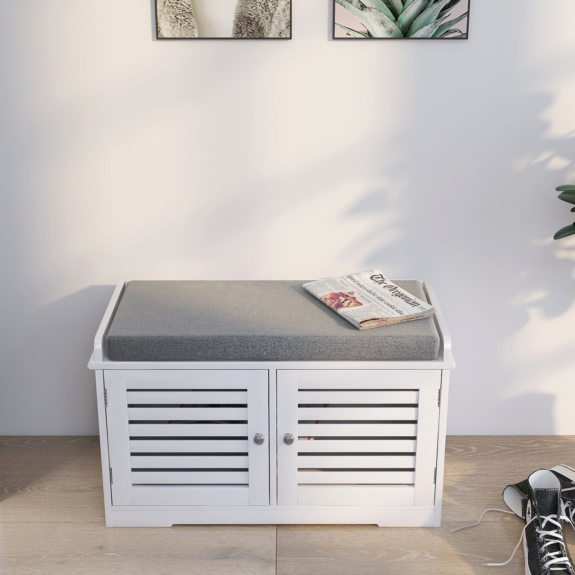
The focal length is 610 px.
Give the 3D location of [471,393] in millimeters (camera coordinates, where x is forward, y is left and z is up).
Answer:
(2039, -613, -353)

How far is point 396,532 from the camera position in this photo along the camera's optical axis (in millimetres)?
1631

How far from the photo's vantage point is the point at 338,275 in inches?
75.7

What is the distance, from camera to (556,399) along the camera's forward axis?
204 cm

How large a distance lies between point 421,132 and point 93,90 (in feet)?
3.14

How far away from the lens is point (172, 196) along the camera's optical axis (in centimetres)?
185

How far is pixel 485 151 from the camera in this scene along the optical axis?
1817 millimetres

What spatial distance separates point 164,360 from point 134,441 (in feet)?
0.79

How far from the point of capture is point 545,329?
1.97m

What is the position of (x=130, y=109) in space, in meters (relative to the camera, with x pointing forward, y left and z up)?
(1.78, 0.45, 0.52)

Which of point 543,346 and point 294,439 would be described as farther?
point 543,346

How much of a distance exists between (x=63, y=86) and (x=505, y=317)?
1516 millimetres

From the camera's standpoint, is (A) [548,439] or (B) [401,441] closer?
(B) [401,441]

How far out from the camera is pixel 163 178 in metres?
1.83

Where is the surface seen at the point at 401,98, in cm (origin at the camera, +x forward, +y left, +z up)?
(177, -33, 55)

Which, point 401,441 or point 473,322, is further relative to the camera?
point 473,322

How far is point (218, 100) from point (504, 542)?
56.7 inches

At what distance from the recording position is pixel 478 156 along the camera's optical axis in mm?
1821

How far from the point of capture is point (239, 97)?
1772 millimetres

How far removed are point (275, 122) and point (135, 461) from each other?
1.02 metres

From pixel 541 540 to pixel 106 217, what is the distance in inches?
58.3
